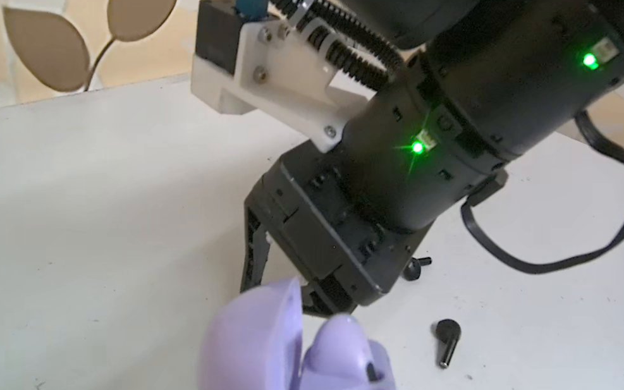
How do the spot at (x=619, y=14) and the lid @ (x=252, y=377) compare, which is closer to the camera? Reply in plain English.
Answer: Going with the lid @ (x=252, y=377).
Looking at this photo, what's the depth of the seated lilac earbud @ (x=336, y=345)? Reply in plain English.
Answer: 9.0 cm, roughly.
Checking: how far is the spot at (x=428, y=174) from my camera right now? Reply in plain English.
Answer: It's roughly 15.3 cm from the lens.
How much farther than the spot at (x=378, y=231) is the spot at (x=201, y=189) from the camera? Reply in plain English.
Answer: Around 21.0 cm, I think.
the spot at (x=147, y=22) vs the spot at (x=67, y=300), which is further away
Reply in plain English.
Answer: I'd go with the spot at (x=147, y=22).
Give the depth of the spot at (x=518, y=81) relative to the camera. Reply in plain English.
Answer: It's 12.5 cm away.
